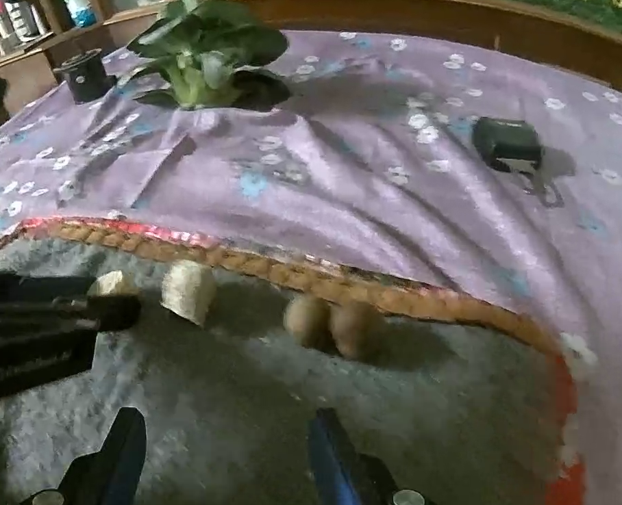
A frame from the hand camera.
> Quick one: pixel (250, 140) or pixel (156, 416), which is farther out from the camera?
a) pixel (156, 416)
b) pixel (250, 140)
b
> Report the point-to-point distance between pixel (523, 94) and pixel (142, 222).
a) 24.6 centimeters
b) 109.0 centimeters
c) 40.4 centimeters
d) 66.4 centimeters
c
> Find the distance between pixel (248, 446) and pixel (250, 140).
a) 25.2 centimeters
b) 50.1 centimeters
a
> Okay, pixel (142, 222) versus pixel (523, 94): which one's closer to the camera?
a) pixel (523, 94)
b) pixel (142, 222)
b
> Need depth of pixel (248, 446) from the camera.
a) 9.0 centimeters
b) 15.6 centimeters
b
